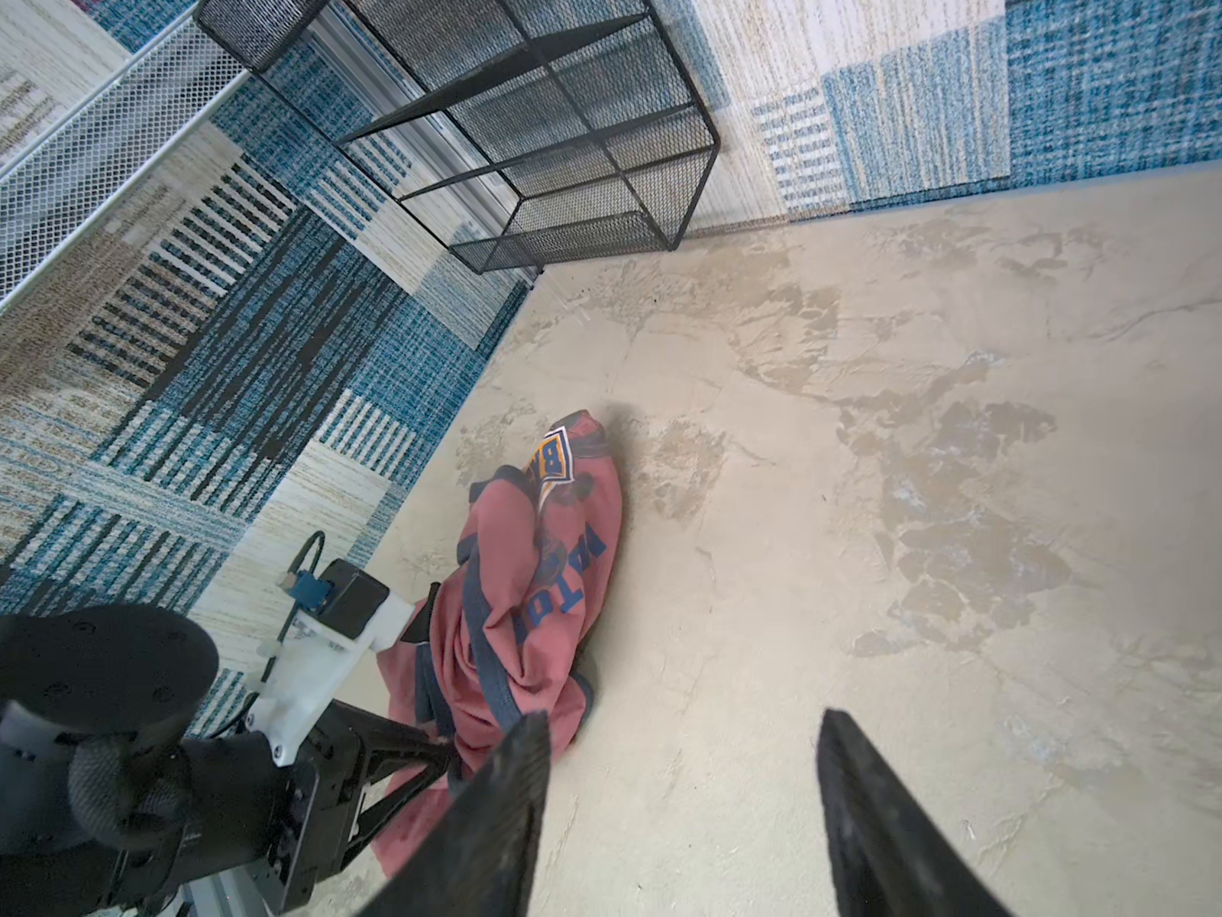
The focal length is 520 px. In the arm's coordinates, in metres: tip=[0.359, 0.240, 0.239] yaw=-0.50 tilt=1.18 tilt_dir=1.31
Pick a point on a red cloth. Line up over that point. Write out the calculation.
Red cloth: pixel (519, 603)
Where the gripper would land: (907, 821)
Gap right in the image ≈ -0.202 m
Gap up in the image ≈ 0.115 m
Image right, in the arm's axes = (cos(yaw), sin(yaw)) = (cos(-0.50), sin(-0.50)) = (0.878, -0.479)
Image up, in the arm's axes = (-sin(yaw), cos(yaw)) = (0.479, 0.878)
Move = gap right × image right + gap up × image up = -0.202 × (0.878, -0.479) + 0.115 × (0.479, 0.878) = (-0.122, 0.198) m
Target = tip + move = (0.359, 0.240) + (-0.122, 0.198) = (0.237, 0.438) m
Length of the move = √((-0.122)² + 0.198²) = 0.233 m
Lined up already (within 0.02 m)? 0.233 ≥ 0.02, so no
